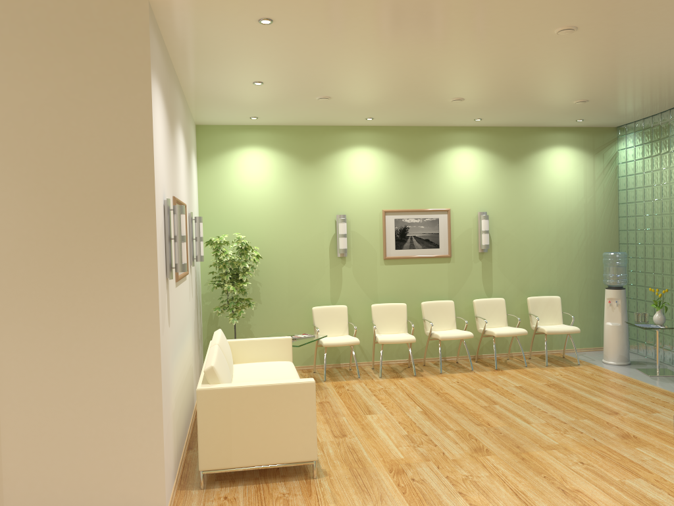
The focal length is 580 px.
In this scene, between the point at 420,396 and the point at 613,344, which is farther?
the point at 613,344

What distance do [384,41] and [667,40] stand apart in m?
2.34

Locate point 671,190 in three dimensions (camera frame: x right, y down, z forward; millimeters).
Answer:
(4342, -807, 7572)

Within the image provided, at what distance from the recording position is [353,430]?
5.47 m

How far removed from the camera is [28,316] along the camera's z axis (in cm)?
363

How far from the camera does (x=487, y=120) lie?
796 centimetres

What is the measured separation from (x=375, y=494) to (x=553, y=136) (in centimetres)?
635

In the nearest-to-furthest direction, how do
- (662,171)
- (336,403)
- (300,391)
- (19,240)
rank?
1. (19,240)
2. (300,391)
3. (336,403)
4. (662,171)

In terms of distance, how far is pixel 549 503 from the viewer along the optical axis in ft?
12.8

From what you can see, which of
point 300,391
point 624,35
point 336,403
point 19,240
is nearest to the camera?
point 19,240

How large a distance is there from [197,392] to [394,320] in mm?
4177

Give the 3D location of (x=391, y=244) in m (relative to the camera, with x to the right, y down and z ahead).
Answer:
(0.77, -0.12, 8.23)

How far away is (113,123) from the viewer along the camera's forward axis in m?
3.69

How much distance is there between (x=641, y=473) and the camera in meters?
4.34

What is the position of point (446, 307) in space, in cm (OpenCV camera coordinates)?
(154, 76, 820)

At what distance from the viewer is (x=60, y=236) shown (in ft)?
12.0

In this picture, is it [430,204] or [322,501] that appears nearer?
[322,501]

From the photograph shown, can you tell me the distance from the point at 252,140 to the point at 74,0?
427cm

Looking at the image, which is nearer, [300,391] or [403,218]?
[300,391]

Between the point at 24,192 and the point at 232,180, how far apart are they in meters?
4.30

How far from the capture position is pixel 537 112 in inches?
298

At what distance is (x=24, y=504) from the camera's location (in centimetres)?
365

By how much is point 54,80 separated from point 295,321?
4.98 meters
